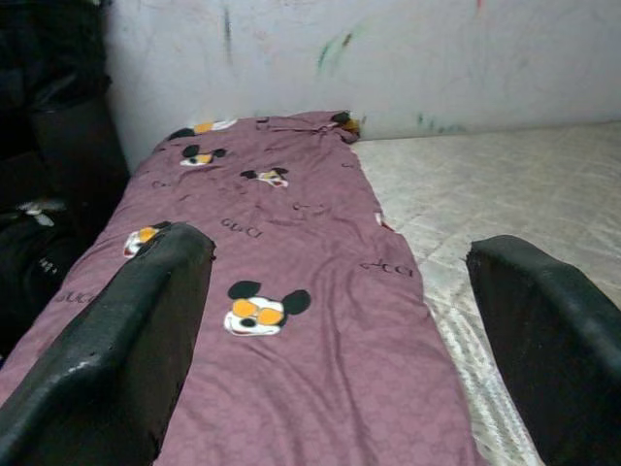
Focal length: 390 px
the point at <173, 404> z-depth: 0.078 m
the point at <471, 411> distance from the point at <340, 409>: 0.157 m
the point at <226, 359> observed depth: 0.530 m
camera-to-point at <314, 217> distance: 0.831 m
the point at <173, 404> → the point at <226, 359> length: 0.480 m
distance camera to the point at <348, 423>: 0.431 m
